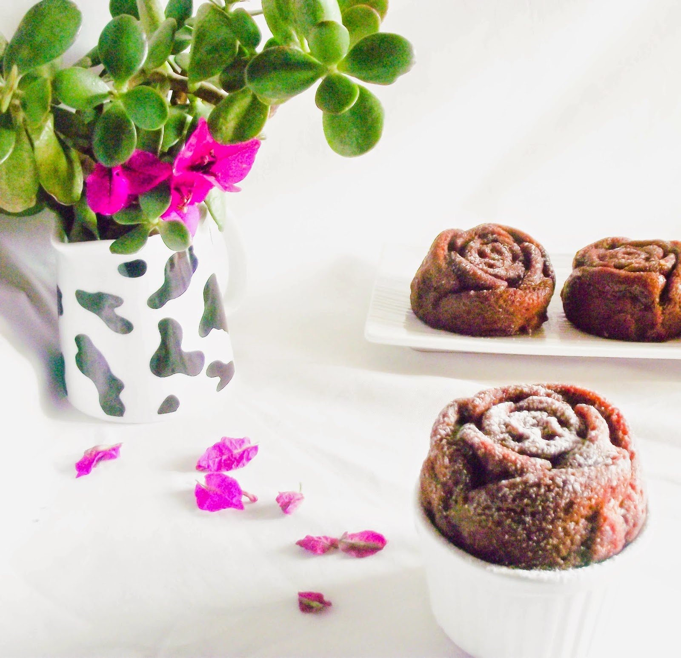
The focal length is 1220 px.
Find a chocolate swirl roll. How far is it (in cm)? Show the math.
Pixel: (534, 476)
Edges: (424, 462), (645, 497)
Apparent size = sqrt((645 - 424)^2 + (497 - 462)^2) = 224 px
Physical size: about 8.5 cm
Depth = focal length * physical size / apparent size = 1220 * 8.5 / 224 = 46.3 cm
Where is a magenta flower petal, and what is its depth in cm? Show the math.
Pixel: (227, 454)
Edges: (196, 465), (257, 445)
Apparent size = sqrt((257 - 196)^2 + (465 - 445)^2) = 64 px
Physical size: about 3.1 cm
Depth = focal length * physical size / apparent size = 1220 * 3.1 / 64 = 59.1 cm
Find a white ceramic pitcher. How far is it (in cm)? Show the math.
Pixel: (147, 324)
Edges: (78, 408), (231, 228)
Apparent size = sqrt((231 - 78)^2 + (408 - 228)^2) = 236 px
Physical size: about 12.0 cm
Depth = focal length * physical size / apparent size = 1220 * 12.0 / 236 = 62.0 cm
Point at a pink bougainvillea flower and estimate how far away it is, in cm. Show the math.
Pixel: (124, 181)
Edges: (87, 200), (167, 163)
Apparent size = sqrt((167 - 87)^2 + (200 - 163)^2) = 88 px
Physical size: about 4.0 cm
Depth = focal length * physical size / apparent size = 1220 * 4.0 / 88 = 55.5 cm
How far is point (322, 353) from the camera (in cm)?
72.3
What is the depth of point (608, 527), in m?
0.45
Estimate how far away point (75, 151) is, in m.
0.56
